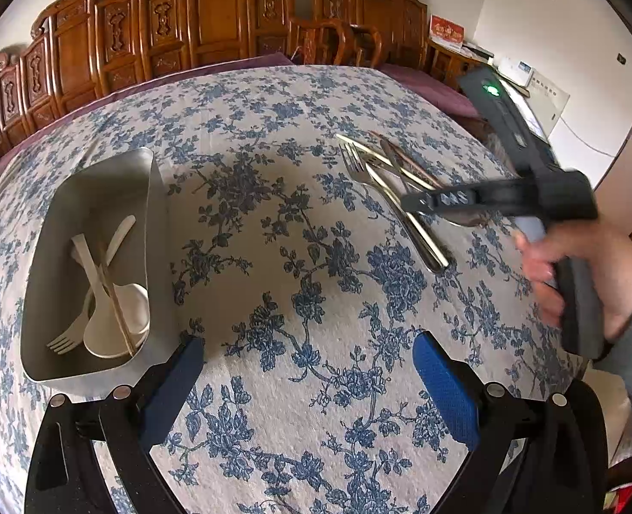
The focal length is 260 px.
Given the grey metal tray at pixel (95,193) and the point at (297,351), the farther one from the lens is the grey metal tray at pixel (95,193).
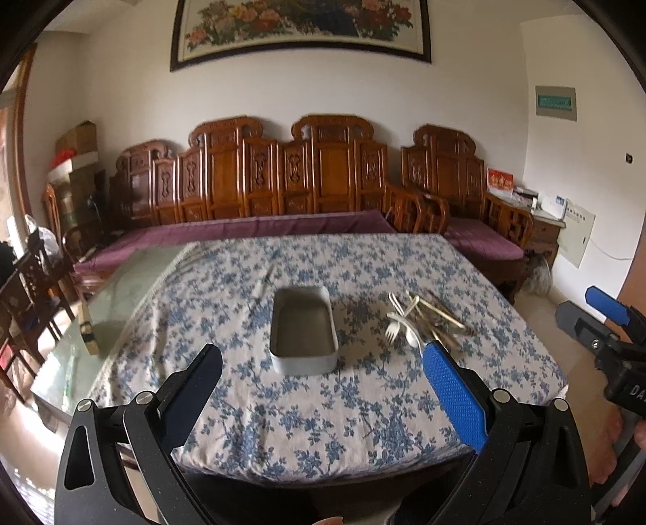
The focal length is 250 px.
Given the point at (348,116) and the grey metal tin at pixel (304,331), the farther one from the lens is the point at (348,116).
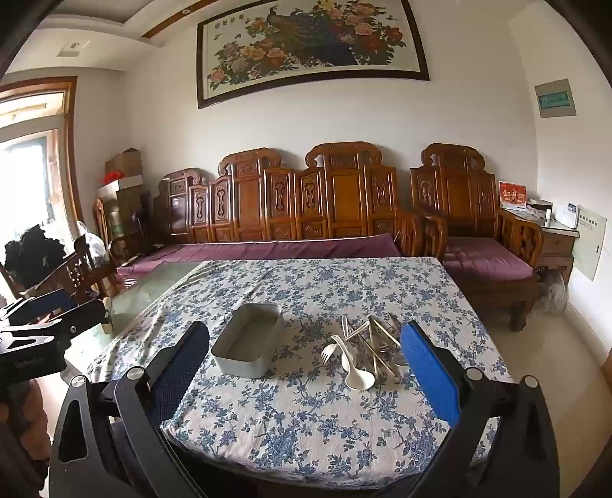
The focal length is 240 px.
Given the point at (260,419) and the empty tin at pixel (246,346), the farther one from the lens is the empty tin at pixel (246,346).
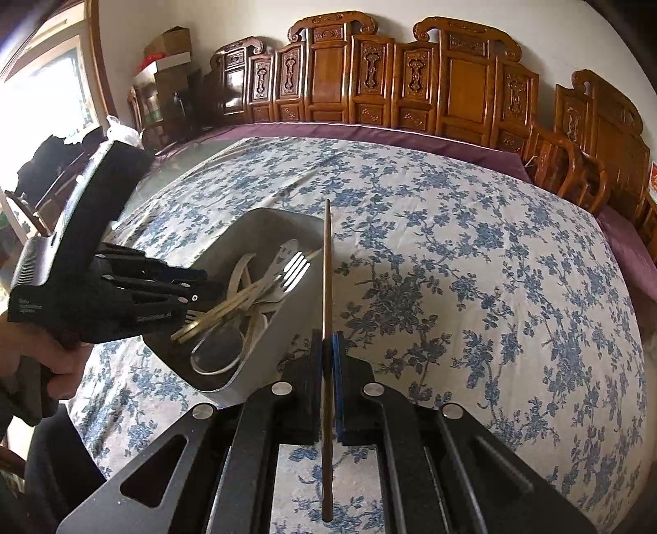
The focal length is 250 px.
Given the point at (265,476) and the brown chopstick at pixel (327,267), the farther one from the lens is the brown chopstick at pixel (327,267).
